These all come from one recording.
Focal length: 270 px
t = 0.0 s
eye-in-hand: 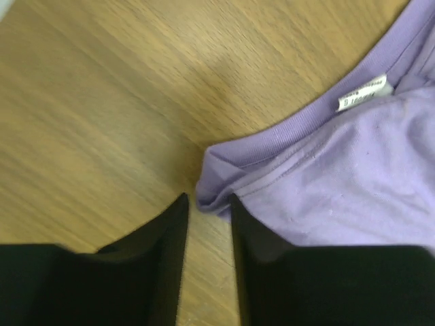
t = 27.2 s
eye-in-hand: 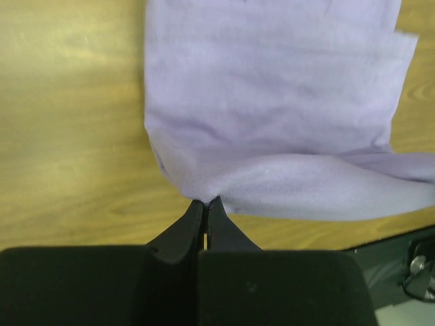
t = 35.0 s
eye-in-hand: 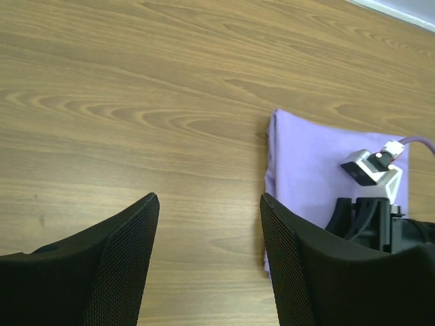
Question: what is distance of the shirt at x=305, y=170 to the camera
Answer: roughly 37.5 cm

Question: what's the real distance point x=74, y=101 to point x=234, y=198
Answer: roughly 22.4 cm

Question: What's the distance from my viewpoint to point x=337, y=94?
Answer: roughly 43.8 cm

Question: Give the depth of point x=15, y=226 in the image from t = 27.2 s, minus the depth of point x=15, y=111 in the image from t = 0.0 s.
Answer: 7.0 cm

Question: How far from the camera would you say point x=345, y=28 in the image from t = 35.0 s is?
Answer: roughly 48.2 cm

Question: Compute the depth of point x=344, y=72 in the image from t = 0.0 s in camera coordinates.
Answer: roughly 14.7 cm

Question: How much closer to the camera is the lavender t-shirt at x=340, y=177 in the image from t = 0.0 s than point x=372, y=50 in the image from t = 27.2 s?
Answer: 9.2 cm

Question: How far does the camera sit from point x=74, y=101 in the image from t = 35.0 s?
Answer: roughly 30.6 cm

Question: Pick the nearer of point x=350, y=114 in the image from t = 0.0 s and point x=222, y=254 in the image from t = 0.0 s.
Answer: point x=350, y=114 in the image from t = 0.0 s

